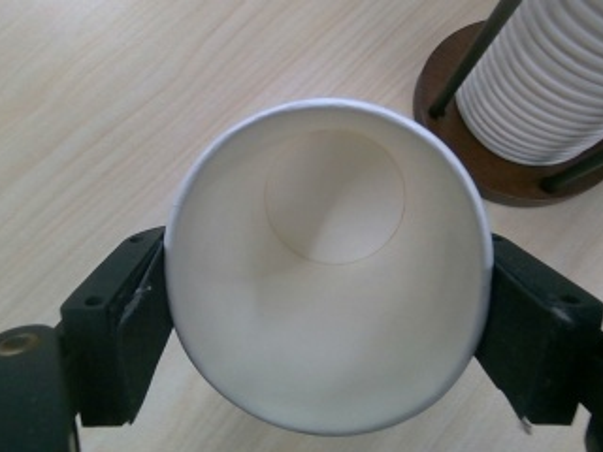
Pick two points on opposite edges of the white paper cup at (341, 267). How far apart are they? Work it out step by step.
Actual span ≈ 6.3 cm
Opposite edges: (166, 267), (490, 267)
Span in the image = 490 − 166 = 324 px
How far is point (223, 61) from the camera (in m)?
0.23
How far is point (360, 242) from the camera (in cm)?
12.1
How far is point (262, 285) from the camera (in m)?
0.11
